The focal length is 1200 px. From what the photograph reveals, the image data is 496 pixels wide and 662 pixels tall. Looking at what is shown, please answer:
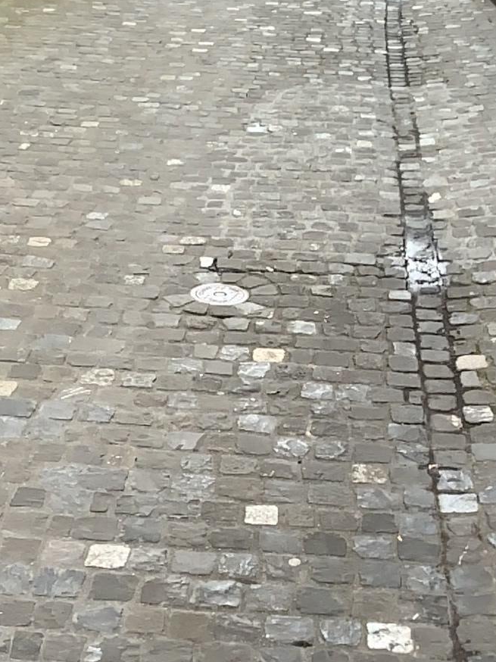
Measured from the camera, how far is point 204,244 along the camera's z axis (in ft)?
14.1

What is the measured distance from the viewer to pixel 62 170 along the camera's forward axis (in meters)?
4.96

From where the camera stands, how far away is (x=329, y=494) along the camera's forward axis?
112 inches

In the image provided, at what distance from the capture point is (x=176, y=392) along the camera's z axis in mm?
3284

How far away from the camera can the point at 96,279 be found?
3.98 m

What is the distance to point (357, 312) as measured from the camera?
379cm

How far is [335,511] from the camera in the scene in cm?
278

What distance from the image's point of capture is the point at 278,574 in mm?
2555

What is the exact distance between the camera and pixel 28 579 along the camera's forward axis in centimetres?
251
